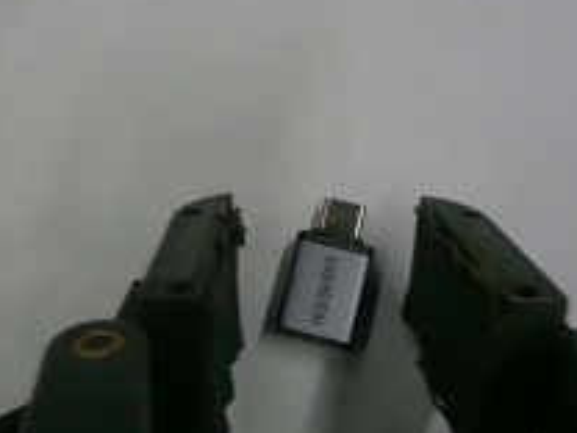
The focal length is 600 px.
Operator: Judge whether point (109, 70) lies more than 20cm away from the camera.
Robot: No
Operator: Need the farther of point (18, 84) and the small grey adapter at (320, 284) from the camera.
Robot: Point (18, 84)
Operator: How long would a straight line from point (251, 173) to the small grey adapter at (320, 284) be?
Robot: 2.8cm
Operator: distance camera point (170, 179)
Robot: 12.0cm
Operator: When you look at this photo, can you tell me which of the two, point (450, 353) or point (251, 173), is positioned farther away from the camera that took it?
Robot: Point (251, 173)
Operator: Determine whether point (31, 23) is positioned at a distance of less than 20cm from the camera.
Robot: Yes
